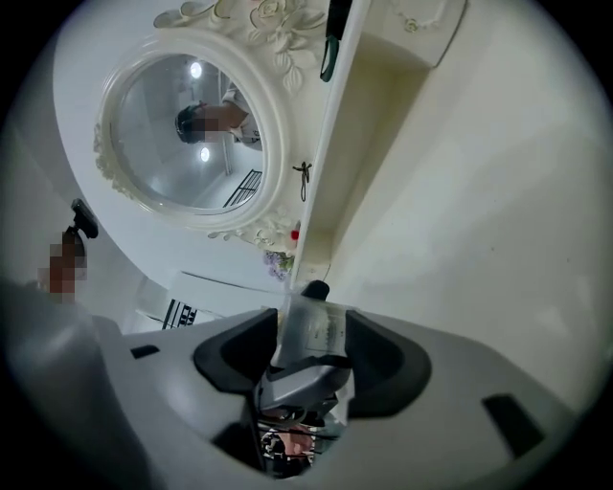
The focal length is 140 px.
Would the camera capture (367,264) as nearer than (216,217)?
Yes

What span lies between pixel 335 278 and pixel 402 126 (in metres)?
0.282

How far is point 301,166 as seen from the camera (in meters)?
0.255

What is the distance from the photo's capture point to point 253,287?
1047 millimetres

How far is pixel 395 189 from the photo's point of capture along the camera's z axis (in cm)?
14.0

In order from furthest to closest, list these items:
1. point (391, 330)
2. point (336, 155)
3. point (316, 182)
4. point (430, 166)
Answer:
1. point (336, 155)
2. point (316, 182)
3. point (430, 166)
4. point (391, 330)

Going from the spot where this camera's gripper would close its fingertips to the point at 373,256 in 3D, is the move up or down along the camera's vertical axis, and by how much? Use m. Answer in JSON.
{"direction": "up", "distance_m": 0.034}

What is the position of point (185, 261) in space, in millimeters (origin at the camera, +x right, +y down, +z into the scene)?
(-844, 136, 810)

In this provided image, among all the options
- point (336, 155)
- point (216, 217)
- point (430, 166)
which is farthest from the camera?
point (216, 217)

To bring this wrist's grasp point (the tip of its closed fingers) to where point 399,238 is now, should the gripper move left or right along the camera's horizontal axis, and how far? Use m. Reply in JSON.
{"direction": "right", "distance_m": 0.095}

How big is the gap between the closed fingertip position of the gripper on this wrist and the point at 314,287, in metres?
0.047

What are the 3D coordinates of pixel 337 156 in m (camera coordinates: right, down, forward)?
(0.053, -0.156, 0.239)

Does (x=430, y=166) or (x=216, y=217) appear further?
(x=216, y=217)

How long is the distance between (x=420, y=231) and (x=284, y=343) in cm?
13.5

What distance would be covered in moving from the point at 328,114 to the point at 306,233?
18.2 cm

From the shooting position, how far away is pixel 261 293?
3.639 feet

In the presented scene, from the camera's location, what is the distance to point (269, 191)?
0.305 meters

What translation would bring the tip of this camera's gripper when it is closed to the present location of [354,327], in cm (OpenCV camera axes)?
(3.9, 0.6, -1.8)

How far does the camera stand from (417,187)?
0.107m

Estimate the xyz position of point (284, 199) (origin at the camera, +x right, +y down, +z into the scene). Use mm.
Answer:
(-56, -100, 331)

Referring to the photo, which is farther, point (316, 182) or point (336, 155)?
point (336, 155)

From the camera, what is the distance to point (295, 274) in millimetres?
365

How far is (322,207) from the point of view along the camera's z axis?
336 mm

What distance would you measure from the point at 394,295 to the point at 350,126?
248mm

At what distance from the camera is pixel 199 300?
3.210ft

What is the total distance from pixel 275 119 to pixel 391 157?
0.607 feet

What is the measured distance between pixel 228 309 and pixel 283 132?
123.9 centimetres
